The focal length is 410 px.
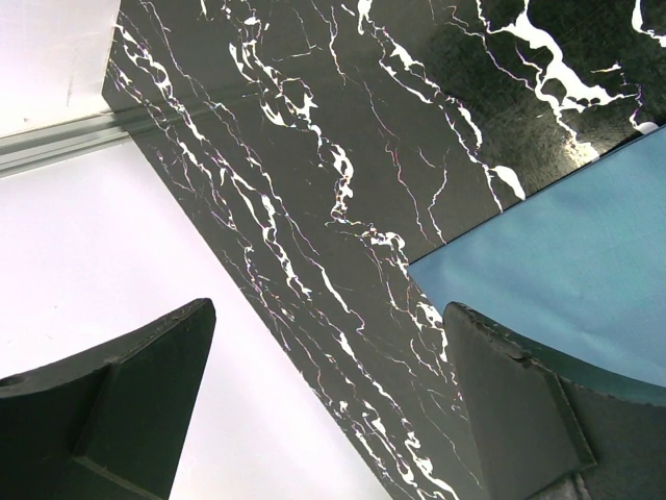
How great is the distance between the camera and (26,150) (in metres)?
0.46

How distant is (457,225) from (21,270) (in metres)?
0.45

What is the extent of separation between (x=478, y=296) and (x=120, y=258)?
1.364 feet

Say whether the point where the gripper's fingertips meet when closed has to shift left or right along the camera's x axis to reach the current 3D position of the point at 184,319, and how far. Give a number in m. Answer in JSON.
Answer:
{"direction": "left", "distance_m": 0.042}

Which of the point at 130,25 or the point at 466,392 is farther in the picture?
the point at 130,25

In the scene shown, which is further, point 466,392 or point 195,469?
point 195,469

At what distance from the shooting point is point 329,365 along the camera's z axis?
1.497ft

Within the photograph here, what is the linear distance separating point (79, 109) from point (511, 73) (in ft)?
1.61

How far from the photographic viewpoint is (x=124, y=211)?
51.3 cm

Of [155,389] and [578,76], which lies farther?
[578,76]

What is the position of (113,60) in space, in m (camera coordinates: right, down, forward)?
(-0.242, -0.212, 0.440)

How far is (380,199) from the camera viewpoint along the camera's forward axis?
31.1cm

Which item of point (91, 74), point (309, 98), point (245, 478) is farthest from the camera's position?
point (245, 478)

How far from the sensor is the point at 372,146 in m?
0.29

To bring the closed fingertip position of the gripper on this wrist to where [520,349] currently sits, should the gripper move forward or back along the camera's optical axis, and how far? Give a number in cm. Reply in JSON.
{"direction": "back", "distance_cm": 5.4}

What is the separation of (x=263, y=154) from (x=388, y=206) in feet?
0.43

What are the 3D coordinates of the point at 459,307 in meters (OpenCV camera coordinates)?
(0.042, 0.018, 0.136)

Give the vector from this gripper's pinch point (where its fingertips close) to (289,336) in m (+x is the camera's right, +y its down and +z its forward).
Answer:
(-0.051, 0.078, 0.329)

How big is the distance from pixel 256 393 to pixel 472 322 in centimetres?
46.0

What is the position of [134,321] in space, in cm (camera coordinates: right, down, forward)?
(-23.6, 8.0, 47.6)

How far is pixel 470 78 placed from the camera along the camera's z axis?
23.2 centimetres

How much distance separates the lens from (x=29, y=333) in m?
0.41

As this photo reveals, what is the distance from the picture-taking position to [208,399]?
19.35 inches

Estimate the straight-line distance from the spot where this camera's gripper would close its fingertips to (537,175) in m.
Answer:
0.16

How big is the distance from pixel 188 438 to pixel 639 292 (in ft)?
1.50

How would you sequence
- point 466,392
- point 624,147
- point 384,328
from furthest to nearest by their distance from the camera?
point 384,328
point 624,147
point 466,392

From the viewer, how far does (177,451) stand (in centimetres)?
11.5
